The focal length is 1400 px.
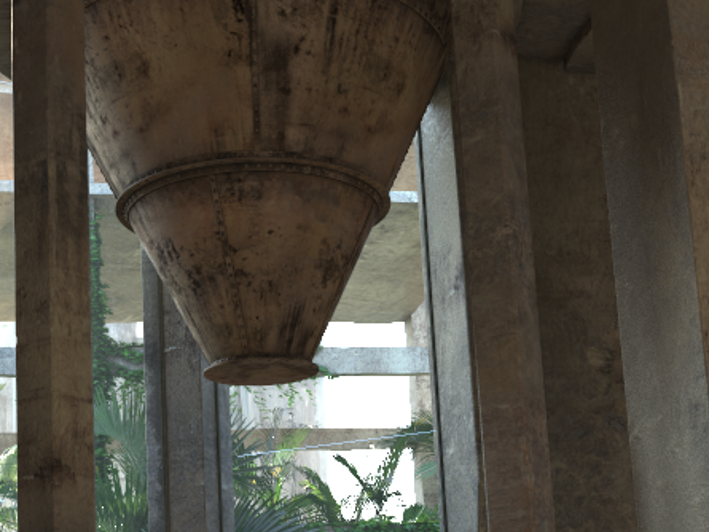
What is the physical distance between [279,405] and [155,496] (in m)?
21.0

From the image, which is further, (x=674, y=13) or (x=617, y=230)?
(x=617, y=230)

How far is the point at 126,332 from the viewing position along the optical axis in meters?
62.0

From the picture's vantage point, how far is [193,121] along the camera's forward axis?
374 inches

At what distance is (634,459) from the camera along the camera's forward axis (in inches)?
326

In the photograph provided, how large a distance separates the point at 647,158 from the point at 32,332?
12.2 ft

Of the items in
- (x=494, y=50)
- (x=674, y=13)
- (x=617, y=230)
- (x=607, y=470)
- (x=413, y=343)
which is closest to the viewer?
(x=674, y=13)

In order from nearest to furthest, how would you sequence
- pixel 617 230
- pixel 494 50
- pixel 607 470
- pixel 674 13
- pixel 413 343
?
1. pixel 674 13
2. pixel 617 230
3. pixel 494 50
4. pixel 607 470
5. pixel 413 343

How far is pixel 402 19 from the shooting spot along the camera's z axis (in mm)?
9878

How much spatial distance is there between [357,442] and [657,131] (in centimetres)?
4569

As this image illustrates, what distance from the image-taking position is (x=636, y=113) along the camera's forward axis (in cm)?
843

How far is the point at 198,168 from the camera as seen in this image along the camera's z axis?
9555 millimetres

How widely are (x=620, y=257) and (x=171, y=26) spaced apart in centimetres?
330

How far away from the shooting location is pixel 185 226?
9695mm

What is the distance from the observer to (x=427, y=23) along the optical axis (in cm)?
1012

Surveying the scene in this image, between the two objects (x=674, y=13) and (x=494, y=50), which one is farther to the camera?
(x=494, y=50)

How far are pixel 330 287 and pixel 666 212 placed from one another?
2.81 meters

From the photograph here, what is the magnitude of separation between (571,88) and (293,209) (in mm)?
3308

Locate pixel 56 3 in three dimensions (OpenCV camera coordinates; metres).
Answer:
(-1.80, -1.57, 8.83)

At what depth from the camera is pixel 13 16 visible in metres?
8.92

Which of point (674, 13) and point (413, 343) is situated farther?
point (413, 343)

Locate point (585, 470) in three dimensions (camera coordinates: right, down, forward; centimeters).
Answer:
(181, 160, 1083)

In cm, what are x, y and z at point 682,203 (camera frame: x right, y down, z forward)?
(181, -34, 776)
